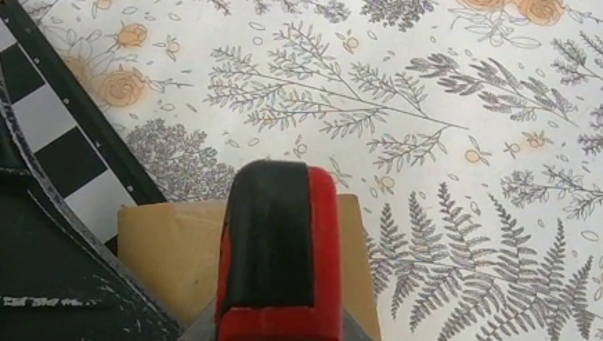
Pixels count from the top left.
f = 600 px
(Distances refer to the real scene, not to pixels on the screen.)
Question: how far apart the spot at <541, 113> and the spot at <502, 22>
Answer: 7.0 cm

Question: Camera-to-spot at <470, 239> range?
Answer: 35.5 cm

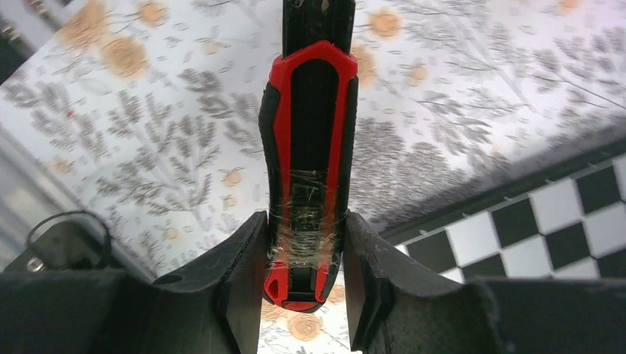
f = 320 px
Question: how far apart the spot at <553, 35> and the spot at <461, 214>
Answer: 16.2 cm

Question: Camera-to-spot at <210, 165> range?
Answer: 25.0 cm

